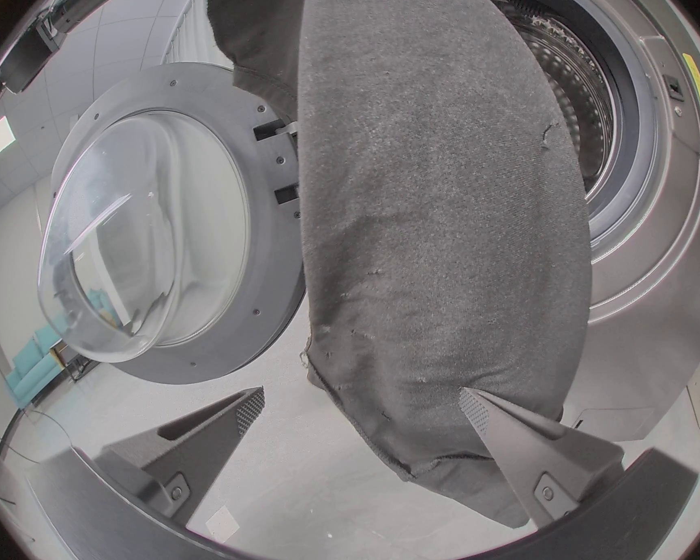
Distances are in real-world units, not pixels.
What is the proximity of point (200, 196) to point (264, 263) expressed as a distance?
0.356 feet

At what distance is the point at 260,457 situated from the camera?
0.347m

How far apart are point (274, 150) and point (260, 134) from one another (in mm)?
26

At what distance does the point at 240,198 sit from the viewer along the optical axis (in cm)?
21.3

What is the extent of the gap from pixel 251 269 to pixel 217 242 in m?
0.050

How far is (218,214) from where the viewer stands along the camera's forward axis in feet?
0.688

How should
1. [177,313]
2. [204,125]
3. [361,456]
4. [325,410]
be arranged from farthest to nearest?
1. [325,410]
2. [361,456]
3. [177,313]
4. [204,125]

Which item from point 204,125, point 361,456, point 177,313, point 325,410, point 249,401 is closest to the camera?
point 249,401

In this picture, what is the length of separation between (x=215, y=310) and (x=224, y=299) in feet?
0.067

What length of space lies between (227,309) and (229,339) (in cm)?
4.3

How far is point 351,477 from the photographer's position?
10.97 inches

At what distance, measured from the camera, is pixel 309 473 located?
30.1cm

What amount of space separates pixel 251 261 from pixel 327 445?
14.81 inches

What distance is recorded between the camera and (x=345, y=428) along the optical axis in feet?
1.242

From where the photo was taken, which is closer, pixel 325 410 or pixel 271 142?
pixel 271 142

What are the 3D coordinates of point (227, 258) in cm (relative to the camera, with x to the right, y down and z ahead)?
(-14.1, -2.5, 22.5)

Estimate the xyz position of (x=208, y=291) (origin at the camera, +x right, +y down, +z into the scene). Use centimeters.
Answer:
(-17.4, 1.4, 23.0)

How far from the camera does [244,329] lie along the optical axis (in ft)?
0.817

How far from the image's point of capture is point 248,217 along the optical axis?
0.220m

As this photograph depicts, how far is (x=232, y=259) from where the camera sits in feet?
0.741

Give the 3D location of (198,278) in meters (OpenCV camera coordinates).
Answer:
(-0.184, -0.003, 0.225)

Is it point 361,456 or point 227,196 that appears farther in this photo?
point 361,456
